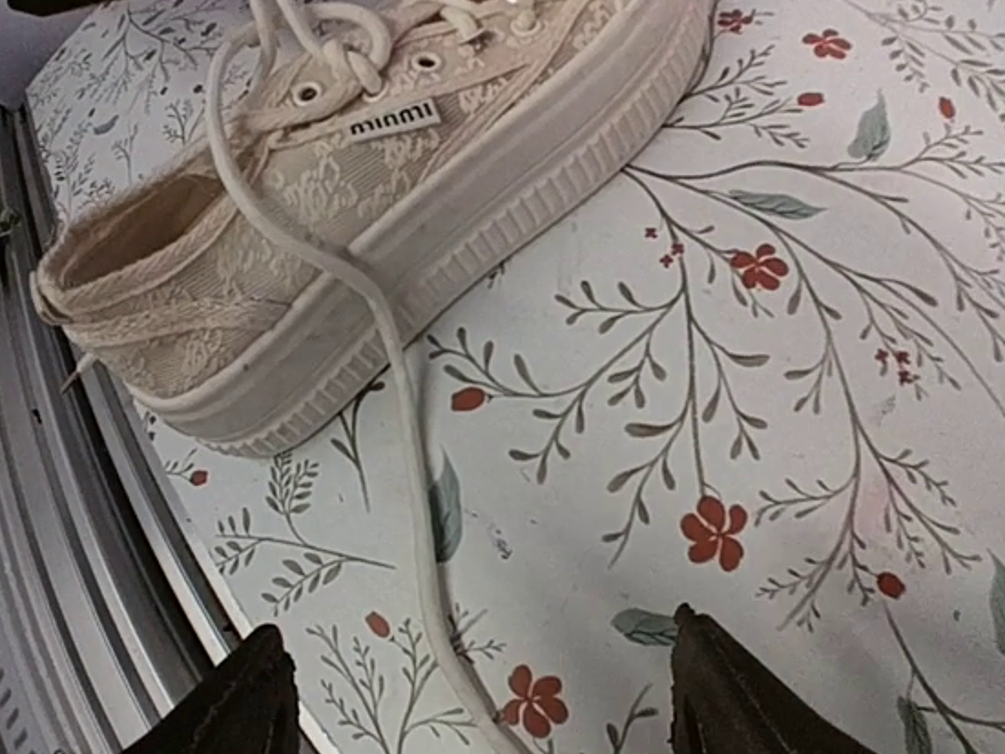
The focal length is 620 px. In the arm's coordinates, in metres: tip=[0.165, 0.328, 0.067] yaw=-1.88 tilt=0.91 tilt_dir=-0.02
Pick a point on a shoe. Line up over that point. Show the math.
Shoe: pixel (429, 137)
Where the gripper would land: (566, 631)
Offset right in the picture: about -0.014 m
Offset up in the picture: about 0.119 m
Picture right, in the arm's axes = (cos(yaw), sin(yaw)) = (cos(-1.88), sin(-1.88)) = (-0.304, -0.953)
Picture up, in the arm's axes = (-sin(yaw), cos(yaw)) = (0.953, -0.304)
Move = offset right * picture right + offset up * picture up = -0.014 * (-0.304, -0.953) + 0.119 * (0.953, -0.304) = (0.118, -0.023) m
Goal = tip + move = (0.165, 0.328) + (0.118, -0.023) = (0.283, 0.305) m
Distance to move = sqrt(0.118^2 + (-0.023)^2) = 0.120 m
Lined up to begin with (within 0.02 m)? 0.120 >= 0.02, so no
